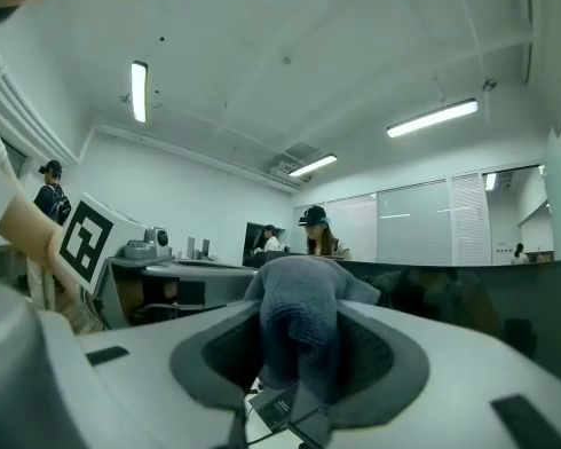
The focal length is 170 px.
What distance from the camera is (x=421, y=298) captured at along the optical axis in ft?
0.554

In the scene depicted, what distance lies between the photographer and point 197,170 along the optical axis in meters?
3.488

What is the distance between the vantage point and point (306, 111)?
8.638 ft

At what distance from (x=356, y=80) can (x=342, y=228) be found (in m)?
2.524

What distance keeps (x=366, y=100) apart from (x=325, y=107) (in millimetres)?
719

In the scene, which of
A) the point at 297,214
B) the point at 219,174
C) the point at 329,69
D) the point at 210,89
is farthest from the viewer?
the point at 297,214

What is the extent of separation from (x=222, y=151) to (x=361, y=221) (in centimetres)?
331.0

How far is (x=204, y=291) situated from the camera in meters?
0.138

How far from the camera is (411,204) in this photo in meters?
2.157

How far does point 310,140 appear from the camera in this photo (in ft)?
11.433

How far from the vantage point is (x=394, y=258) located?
2282 millimetres

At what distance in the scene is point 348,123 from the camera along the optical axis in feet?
9.038

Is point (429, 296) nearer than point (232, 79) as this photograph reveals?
Yes

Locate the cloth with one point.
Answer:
(301, 316)

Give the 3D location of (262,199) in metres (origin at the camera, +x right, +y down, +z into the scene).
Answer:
(-0.452, -0.618, 4.320)

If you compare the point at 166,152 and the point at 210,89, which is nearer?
the point at 210,89

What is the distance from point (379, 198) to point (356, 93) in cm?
172.4

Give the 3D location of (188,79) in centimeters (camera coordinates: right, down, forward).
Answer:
(-144.9, -214.5, 198.5)
